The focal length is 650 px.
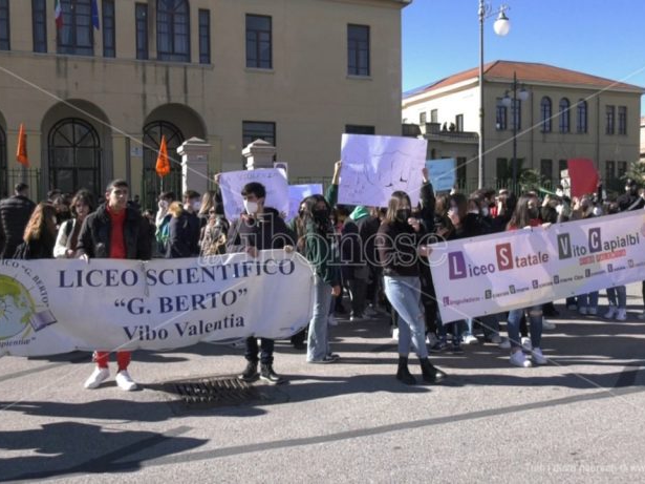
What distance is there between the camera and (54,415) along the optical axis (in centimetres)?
558

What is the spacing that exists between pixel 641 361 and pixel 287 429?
4329mm

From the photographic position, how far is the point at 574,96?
51389mm

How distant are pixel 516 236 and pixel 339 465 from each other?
384 centimetres

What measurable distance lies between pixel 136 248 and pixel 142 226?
23 cm

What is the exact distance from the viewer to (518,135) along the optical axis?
152 ft

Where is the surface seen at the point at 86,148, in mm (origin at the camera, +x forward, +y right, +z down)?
(26868, -9767, -3863)

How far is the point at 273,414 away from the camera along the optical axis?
5.55 meters

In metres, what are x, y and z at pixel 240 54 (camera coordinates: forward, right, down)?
(27.06, -3.41, -7.83)

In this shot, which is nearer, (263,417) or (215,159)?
(263,417)

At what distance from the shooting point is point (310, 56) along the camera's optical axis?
92.8 feet

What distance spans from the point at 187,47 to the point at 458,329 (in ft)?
71.4

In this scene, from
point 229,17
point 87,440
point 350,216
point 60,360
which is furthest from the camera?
point 229,17

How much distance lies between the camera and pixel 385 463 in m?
4.42

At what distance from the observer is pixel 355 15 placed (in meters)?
29.1

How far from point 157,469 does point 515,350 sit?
4.29 m

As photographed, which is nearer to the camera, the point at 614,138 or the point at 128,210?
the point at 128,210

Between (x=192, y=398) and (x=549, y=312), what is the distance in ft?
21.4

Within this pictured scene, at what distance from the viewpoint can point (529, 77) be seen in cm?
5090

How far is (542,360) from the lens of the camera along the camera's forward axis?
280 inches

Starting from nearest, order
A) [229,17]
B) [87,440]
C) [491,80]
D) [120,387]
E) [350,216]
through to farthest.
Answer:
[87,440], [120,387], [350,216], [229,17], [491,80]

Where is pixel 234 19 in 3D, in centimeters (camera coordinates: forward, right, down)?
(2685, -365, -920)
